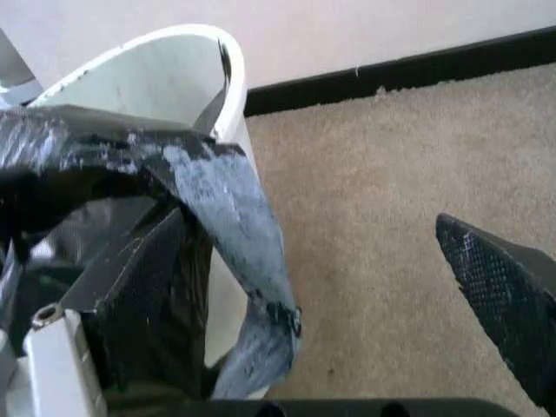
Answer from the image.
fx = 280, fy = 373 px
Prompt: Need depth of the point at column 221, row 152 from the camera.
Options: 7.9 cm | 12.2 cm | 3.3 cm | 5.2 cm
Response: 12.2 cm

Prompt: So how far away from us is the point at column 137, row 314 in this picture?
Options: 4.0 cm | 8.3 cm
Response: 8.3 cm

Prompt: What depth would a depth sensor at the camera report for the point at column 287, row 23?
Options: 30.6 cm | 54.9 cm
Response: 54.9 cm

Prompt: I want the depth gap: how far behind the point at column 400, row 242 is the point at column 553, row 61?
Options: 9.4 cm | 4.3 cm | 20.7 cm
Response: 9.4 cm

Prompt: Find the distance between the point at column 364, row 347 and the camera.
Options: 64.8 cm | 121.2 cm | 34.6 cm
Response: 34.6 cm

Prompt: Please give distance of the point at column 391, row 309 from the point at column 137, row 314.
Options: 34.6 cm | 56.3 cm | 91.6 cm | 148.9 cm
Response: 34.6 cm

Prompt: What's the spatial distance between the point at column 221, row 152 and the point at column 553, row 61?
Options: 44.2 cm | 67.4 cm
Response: 67.4 cm

